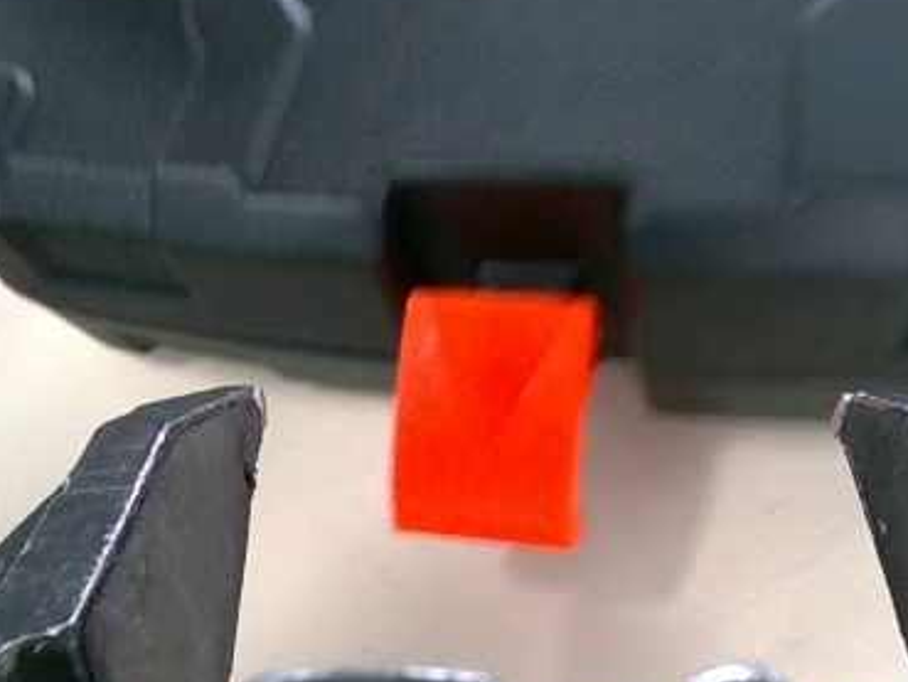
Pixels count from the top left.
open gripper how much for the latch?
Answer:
Around 1.1 in
